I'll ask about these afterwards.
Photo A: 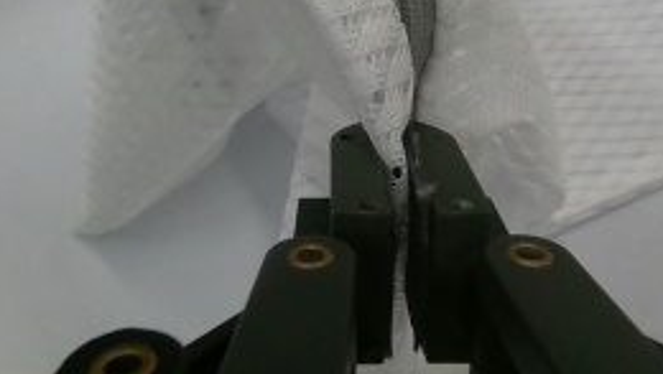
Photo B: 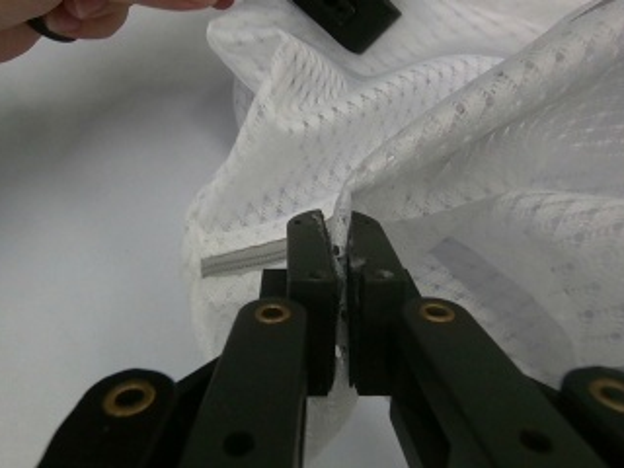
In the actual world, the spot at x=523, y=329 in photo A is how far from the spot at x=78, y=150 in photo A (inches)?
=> 8.0
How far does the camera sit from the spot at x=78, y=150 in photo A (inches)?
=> 8.7
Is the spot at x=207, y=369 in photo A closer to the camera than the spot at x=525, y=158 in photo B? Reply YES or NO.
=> YES
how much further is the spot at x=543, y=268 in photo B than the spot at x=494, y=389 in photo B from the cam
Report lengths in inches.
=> 3.5
